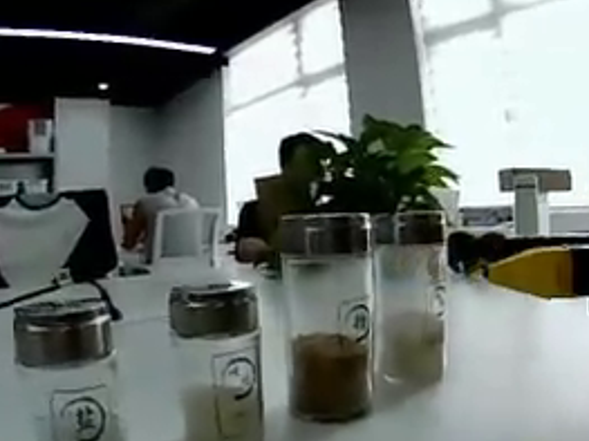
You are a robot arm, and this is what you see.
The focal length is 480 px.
(1) Which object has the greater depth, the spot at pixel (66,148) or the spot at pixel (377,180)?
Solution: The spot at pixel (66,148)
(2) Tell me how far it is between the brown-filled bottle @ (328,321) and the spot at pixel (484,417). Measure in cm. Roughly is fine.
Solution: 12 centimetres
(3) Depth check: is the spot at pixel (157,39) in front of the brown-filled bottle @ (328,321) from the camera's point of view?
Solution: Nope
(4) How far does the spot at pixel (171,433) lie from the point of view of this shot (cm)? Roughly is fine.
Solution: 25 centimetres
(5) Depth of the spot at pixel (316,247) from the viewer (cm)? Roughly is fine.
Solution: 26 centimetres
